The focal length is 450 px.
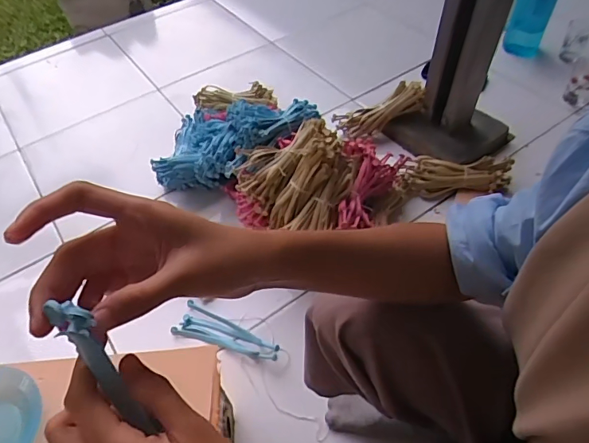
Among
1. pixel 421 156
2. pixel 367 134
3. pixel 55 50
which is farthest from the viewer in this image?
pixel 55 50

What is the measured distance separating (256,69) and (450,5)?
2.329 feet

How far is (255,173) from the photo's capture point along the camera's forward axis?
2.668ft

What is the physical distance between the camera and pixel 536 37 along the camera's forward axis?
1.160 meters

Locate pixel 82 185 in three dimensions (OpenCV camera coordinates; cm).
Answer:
(-11.2, -1.9, 23.6)

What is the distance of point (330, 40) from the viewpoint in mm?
1391

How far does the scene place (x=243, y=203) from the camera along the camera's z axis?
2.735 ft

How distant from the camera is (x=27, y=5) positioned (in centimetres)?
207.7

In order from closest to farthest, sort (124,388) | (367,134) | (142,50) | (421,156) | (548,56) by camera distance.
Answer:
(124,388), (421,156), (367,134), (548,56), (142,50)

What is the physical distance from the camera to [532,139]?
1.018 metres

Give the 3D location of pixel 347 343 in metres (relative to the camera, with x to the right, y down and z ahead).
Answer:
(0.048, 0.111, 0.405)

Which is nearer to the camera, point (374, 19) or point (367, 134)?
point (367, 134)

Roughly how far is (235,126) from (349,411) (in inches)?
22.43

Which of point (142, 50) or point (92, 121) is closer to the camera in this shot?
point (92, 121)

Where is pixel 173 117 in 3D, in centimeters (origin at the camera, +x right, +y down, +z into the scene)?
(-34.0, -29.1, 124.8)

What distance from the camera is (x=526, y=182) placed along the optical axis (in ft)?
3.142

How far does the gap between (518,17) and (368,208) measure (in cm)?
71.8

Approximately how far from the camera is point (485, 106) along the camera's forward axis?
1117 millimetres

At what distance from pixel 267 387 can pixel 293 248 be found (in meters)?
0.514

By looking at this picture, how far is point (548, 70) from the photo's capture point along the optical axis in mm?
1126

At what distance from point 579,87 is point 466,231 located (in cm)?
93.0

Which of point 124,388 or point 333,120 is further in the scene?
point 333,120

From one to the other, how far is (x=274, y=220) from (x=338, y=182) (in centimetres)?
13.5
